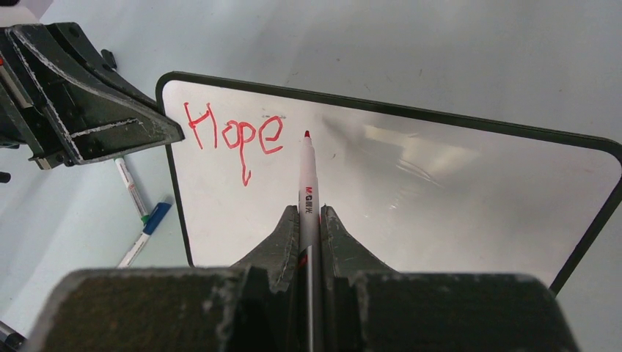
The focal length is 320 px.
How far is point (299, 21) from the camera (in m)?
0.442
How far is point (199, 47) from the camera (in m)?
0.458
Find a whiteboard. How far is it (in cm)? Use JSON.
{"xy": [465, 194], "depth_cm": 19.7}
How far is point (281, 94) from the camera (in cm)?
20.6
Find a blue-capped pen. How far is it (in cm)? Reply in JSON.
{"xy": [161, 209], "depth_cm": 37.8}
